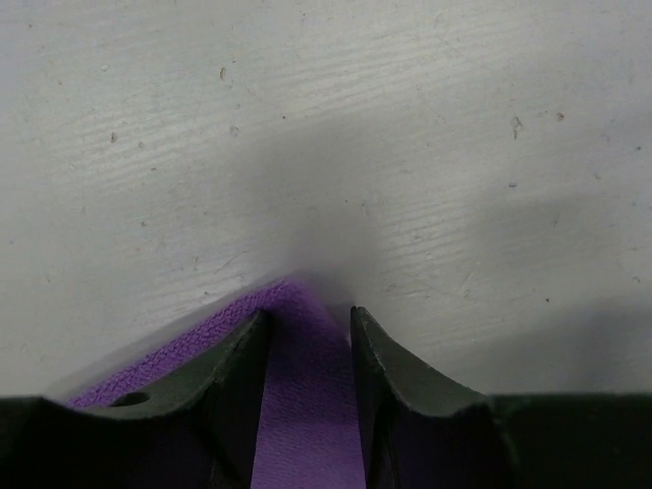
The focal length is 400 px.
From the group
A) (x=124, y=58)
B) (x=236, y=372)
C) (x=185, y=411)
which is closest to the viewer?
(x=185, y=411)

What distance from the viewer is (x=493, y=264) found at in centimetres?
15.0

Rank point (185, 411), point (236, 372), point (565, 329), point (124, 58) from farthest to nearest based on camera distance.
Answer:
point (565, 329), point (124, 58), point (236, 372), point (185, 411)

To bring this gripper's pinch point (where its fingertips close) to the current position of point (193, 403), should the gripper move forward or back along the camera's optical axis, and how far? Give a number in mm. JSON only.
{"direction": "back", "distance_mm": 81}

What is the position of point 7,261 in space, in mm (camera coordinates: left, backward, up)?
(122, -147, -5)

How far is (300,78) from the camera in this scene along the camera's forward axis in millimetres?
131

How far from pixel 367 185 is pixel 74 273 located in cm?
11.5

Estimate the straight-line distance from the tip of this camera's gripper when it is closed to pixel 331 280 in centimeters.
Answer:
1.5

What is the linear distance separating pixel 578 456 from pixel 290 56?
131 mm

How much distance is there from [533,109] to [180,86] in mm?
120

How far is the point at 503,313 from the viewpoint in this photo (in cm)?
15.5

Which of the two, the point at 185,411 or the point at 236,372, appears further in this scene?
the point at 236,372

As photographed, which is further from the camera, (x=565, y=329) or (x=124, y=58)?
(x=565, y=329)

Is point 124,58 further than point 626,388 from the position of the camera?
No

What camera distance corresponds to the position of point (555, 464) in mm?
30

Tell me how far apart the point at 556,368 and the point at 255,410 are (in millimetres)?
124

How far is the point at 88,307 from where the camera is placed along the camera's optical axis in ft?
0.500

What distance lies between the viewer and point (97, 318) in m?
0.154

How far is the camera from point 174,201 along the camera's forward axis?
14.2cm

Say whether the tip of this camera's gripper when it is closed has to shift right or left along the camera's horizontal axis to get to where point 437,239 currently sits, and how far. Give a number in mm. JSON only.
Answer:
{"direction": "right", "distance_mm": 47}

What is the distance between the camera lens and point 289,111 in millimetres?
134

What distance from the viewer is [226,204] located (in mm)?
142

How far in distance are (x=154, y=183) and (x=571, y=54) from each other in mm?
149

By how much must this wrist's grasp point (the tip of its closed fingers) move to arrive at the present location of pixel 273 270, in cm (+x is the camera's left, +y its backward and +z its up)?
(1.4, -0.1, 1.6)

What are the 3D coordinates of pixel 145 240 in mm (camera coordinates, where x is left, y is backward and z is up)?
(69, -146, 3)

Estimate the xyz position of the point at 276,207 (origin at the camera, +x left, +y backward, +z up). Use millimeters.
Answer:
(20, -143, 15)

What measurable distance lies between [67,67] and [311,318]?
11.9 cm
